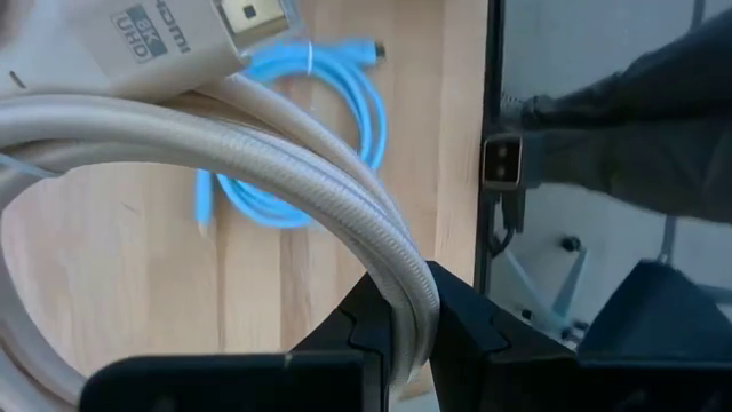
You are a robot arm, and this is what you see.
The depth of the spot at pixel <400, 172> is 32.4 centimetres.
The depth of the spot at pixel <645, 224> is 163.4 centimetres.
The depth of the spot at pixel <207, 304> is 27.9 centimetres.
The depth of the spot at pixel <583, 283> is 153.5 centimetres.
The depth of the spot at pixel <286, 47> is 26.8 centimetres.
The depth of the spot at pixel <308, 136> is 7.0 centimetres.
